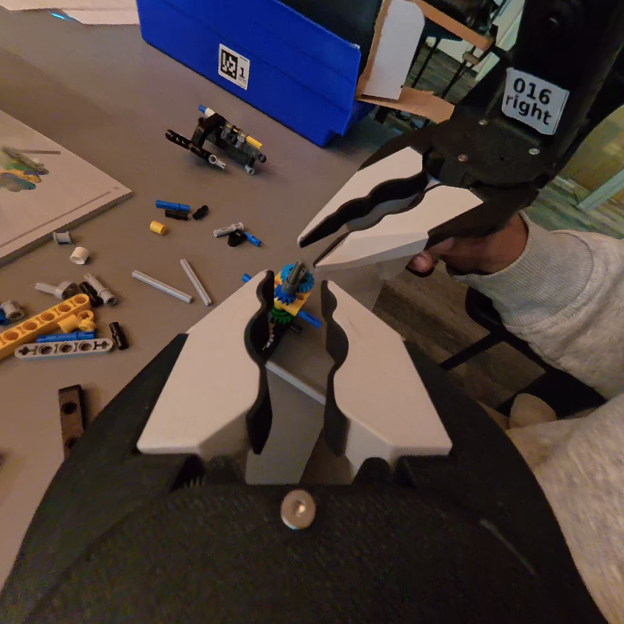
camera range to pixel column 67, row 94 ... 25 cm
point-to-point distance pixel column 29, row 506–the small gear build @ column 290, row 295 ... 14 cm
the small gear build @ column 290, row 295 depth (from camera) ... 17 cm
straight-line distance pixel column 26, row 386 to pixel column 338, row 228 ... 18 cm
estimated depth of pixel column 26, row 386 ... 13 cm
estimated depth of pixel column 413, row 245 ... 17 cm
pixel column 409, row 289 z-depth ... 141 cm
pixel column 338, row 228 distance to camera ... 19 cm
